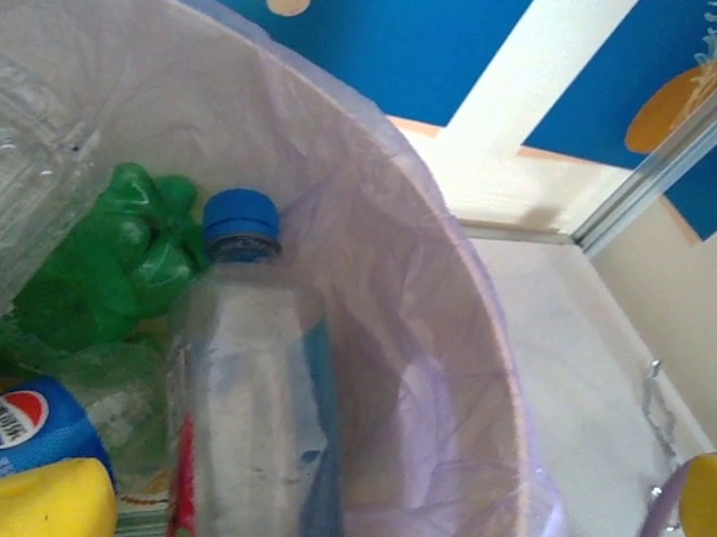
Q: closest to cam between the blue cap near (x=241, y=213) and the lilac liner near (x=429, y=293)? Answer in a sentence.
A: The lilac liner is nearer the lens.
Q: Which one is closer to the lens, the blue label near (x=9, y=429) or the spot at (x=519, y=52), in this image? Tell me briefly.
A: The blue label near (x=9, y=429), it seems.
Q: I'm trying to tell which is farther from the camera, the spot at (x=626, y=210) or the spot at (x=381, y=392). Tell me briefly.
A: The spot at (x=626, y=210), by depth.
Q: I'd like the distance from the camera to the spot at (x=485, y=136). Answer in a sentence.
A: Its depth is about 67.0 cm.
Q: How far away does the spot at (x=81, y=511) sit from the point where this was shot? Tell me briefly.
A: Approximately 8.8 cm.
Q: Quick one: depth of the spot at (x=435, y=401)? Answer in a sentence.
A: The spot at (x=435, y=401) sits about 18.5 cm away.
